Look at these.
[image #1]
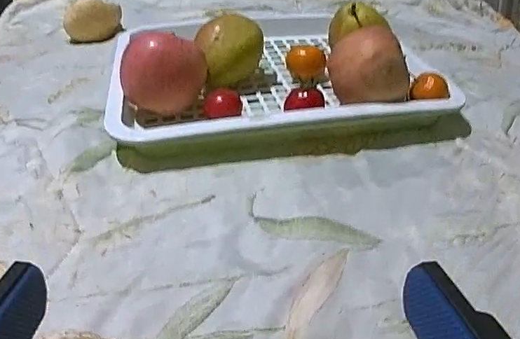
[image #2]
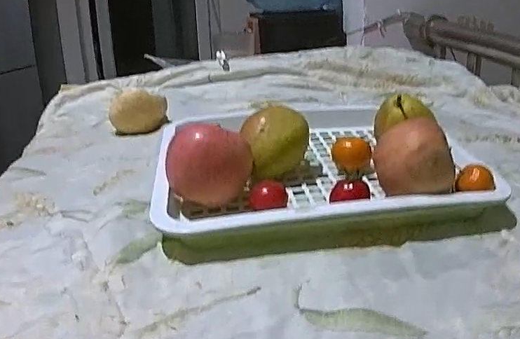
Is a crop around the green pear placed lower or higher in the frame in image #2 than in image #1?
lower
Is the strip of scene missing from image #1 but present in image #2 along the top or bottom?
top
